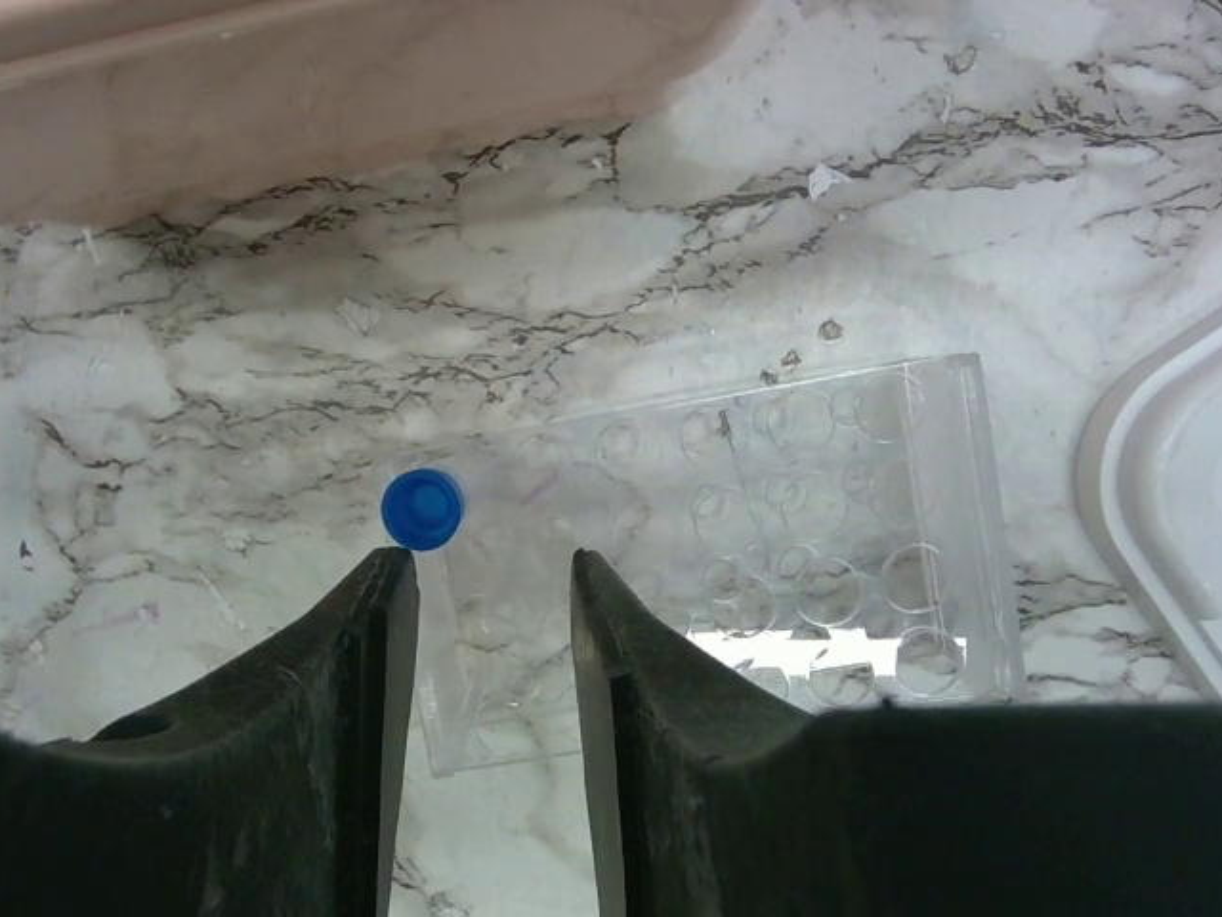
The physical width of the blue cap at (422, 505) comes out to 13 millimetres.
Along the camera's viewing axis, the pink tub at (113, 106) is 111 millimetres out.
